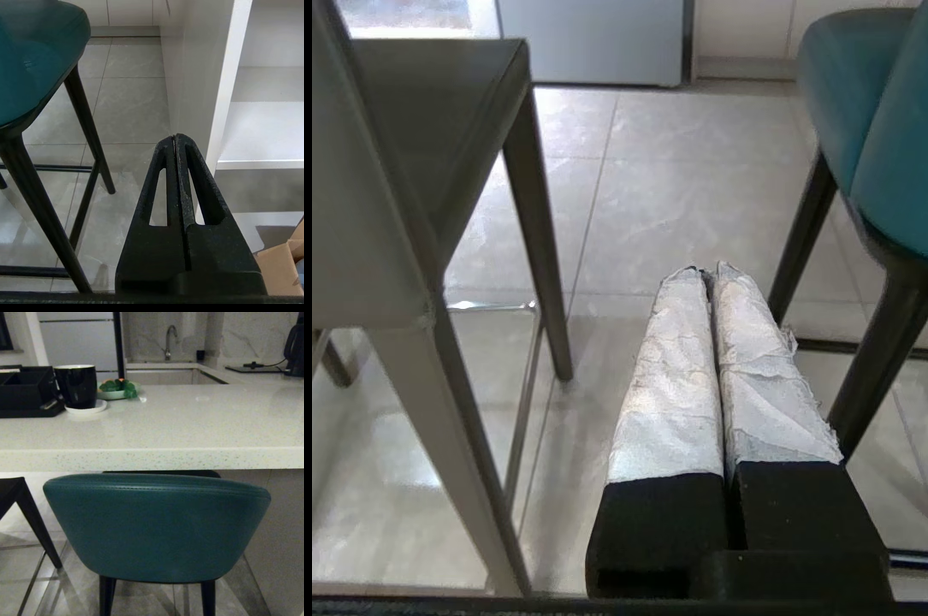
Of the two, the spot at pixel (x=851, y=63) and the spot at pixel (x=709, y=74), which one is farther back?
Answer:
spot at pixel (x=709, y=74)
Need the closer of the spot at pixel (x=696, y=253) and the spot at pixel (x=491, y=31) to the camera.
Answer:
spot at pixel (x=696, y=253)
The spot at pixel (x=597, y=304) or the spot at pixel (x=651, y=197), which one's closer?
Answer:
spot at pixel (x=597, y=304)
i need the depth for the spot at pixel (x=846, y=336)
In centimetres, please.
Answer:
108
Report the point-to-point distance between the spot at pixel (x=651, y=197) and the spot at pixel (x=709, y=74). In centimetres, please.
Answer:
87
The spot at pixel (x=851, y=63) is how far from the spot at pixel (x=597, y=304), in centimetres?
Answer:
77
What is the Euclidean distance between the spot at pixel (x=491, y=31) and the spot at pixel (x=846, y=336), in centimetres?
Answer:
162
